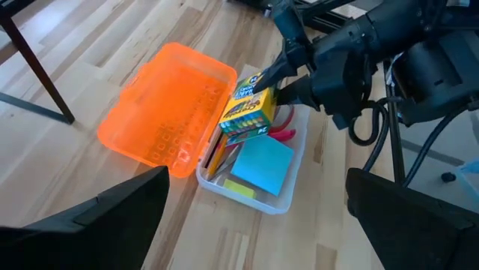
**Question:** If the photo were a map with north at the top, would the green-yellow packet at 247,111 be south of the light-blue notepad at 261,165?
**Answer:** no

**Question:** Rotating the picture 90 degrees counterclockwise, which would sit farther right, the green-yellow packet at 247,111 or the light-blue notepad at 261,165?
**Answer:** the light-blue notepad

